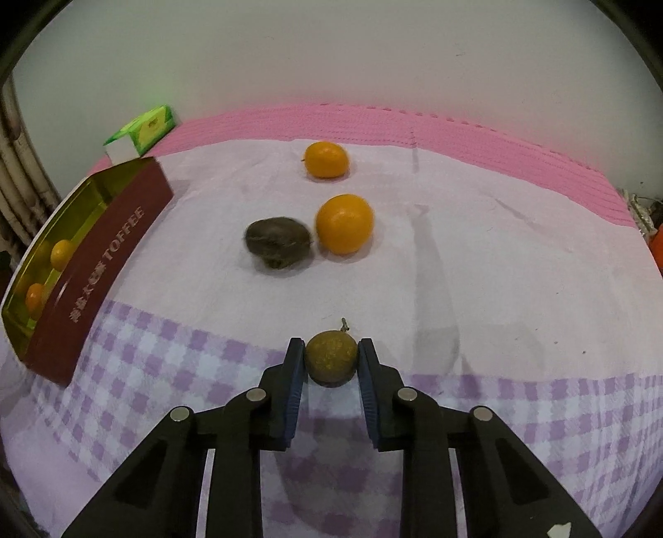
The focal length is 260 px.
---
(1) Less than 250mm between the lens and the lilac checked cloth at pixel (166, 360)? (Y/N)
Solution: Y
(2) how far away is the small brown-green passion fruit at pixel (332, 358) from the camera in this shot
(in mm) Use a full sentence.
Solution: From the lens, the small brown-green passion fruit at pixel (332, 358) is about 101mm away.
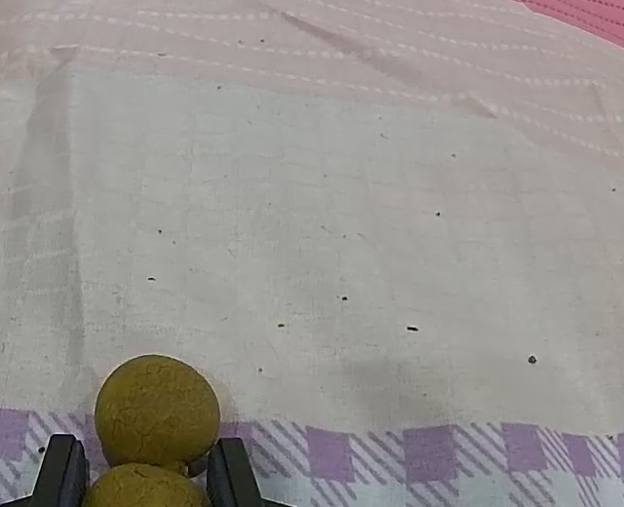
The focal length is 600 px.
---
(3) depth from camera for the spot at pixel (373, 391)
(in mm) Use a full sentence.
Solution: The scene depth at the spot at pixel (373, 391) is 145mm.
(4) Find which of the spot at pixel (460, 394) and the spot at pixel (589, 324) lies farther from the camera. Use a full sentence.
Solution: In this photo, of the spot at pixel (460, 394) and the spot at pixel (589, 324), the more distant one is the spot at pixel (589, 324).
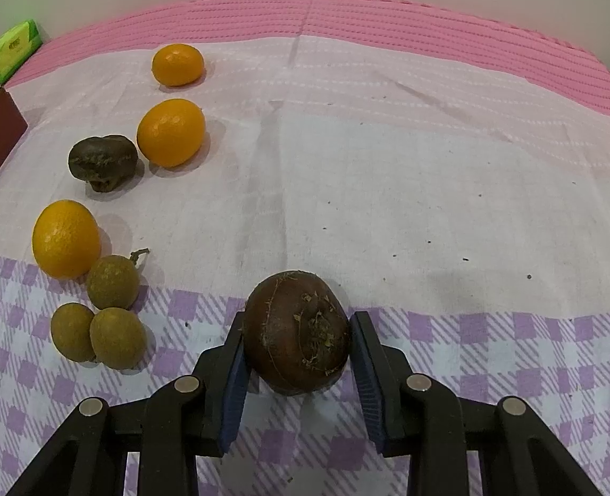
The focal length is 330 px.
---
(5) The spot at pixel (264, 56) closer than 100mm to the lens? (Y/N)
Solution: N
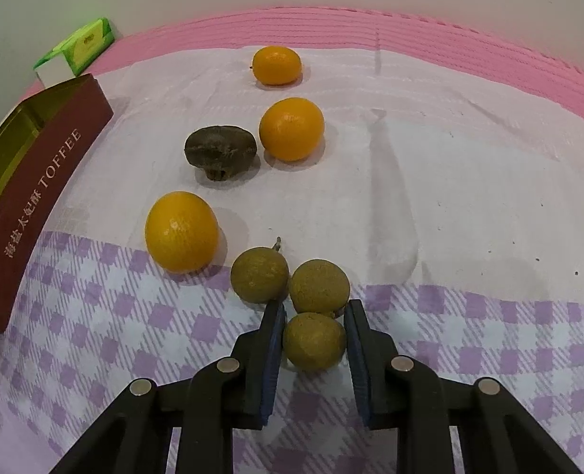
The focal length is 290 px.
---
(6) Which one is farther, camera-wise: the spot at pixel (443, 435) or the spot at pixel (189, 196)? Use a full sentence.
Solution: Comparing the spot at pixel (443, 435) with the spot at pixel (189, 196), the object at greater depth is the spot at pixel (189, 196).
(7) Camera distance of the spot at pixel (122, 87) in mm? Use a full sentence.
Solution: The distance between the lens and the spot at pixel (122, 87) is 262mm.
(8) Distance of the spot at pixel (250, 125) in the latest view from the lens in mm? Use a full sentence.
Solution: Measured from the camera, the spot at pixel (250, 125) in the latest view is 197mm away.
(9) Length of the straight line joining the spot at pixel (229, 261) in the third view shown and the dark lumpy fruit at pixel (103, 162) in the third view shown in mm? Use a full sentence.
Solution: The spot at pixel (229, 261) in the third view shown and the dark lumpy fruit at pixel (103, 162) in the third view shown sit about 87mm from each other.
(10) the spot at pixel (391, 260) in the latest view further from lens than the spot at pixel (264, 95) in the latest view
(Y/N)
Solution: N
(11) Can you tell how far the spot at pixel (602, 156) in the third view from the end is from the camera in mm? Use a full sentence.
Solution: In camera coordinates, the spot at pixel (602, 156) in the third view from the end has a depth of 236mm.
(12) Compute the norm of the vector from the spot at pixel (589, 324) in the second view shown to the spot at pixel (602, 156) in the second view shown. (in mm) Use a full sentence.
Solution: The estimated distance from the spot at pixel (602, 156) in the second view shown to the spot at pixel (589, 324) in the second view shown is 92mm.
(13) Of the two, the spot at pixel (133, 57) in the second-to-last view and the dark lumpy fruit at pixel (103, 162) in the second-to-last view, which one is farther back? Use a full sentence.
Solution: Of the spot at pixel (133, 57) in the second-to-last view and the dark lumpy fruit at pixel (103, 162) in the second-to-last view, the one with the larger depth is the spot at pixel (133, 57) in the second-to-last view.
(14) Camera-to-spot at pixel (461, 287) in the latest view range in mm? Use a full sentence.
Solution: The depth of the spot at pixel (461, 287) in the latest view is 126mm.
